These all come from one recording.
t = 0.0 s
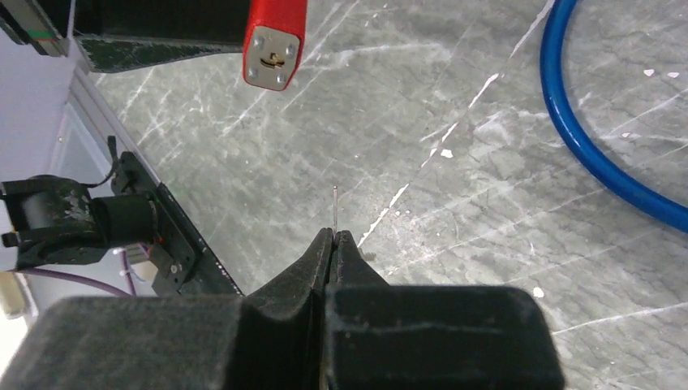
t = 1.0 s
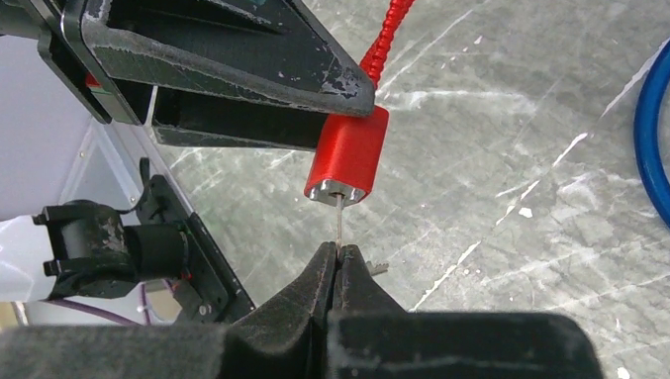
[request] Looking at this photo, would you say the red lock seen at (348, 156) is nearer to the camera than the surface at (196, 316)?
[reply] Yes
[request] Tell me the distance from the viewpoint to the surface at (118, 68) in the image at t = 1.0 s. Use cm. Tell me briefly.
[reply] Looks like 12.6 centimetres.
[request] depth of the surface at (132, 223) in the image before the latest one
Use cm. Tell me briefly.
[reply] Somewhere near 41.7 centimetres.
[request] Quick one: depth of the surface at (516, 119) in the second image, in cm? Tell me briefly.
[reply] I'd estimate 29.2 centimetres.
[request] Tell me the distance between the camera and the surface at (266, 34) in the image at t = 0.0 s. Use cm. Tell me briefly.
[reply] Roughly 11.2 centimetres from the viewpoint.
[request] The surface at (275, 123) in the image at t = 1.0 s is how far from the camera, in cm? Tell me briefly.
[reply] It's about 17.1 centimetres away.
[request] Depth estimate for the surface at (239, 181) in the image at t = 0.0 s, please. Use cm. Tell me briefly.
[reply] That's 37.7 centimetres.
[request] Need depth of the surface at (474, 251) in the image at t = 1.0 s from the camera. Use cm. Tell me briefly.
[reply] Close to 30.6 centimetres.
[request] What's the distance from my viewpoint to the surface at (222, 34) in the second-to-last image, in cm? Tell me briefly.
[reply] About 14.1 centimetres from the camera.
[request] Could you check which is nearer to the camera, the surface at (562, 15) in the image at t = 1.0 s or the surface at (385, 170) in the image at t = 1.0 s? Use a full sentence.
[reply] The surface at (562, 15) in the image at t = 1.0 s is closer.
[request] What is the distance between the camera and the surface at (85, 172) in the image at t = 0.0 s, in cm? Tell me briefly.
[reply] I'd say 55.7 centimetres.
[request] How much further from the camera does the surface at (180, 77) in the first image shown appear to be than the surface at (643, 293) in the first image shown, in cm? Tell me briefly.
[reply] Looks like 21.4 centimetres.
